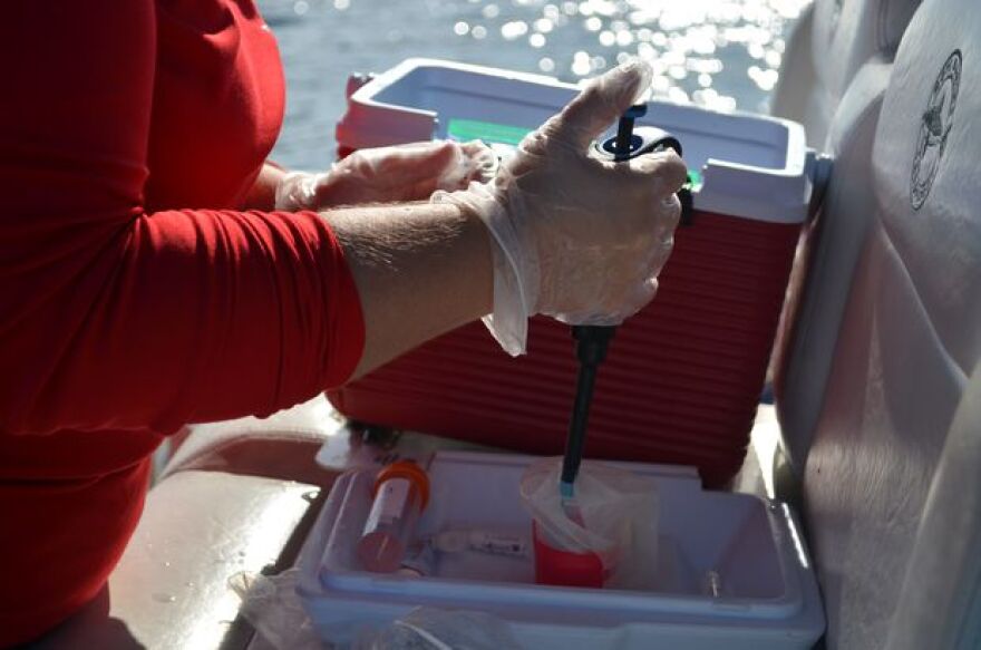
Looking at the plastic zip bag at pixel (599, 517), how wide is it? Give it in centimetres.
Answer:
7.4 centimetres
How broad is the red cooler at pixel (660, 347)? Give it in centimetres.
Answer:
40.1 centimetres
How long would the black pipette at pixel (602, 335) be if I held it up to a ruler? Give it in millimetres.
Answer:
290 millimetres
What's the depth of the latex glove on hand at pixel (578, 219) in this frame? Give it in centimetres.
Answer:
122.4 centimetres
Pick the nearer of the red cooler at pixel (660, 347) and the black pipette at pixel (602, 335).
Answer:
the black pipette
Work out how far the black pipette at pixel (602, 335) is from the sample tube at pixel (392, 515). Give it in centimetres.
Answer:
22.5 centimetres
